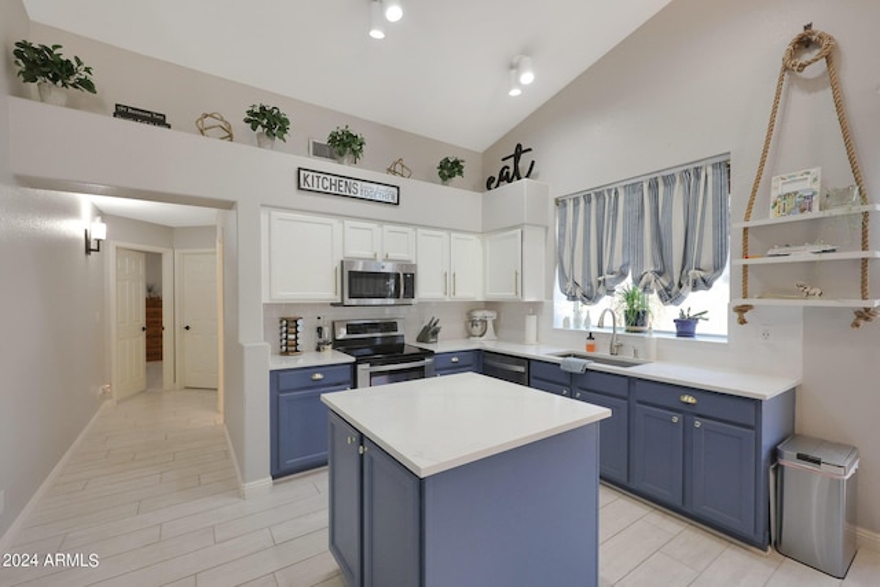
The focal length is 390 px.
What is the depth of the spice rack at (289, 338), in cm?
347.5
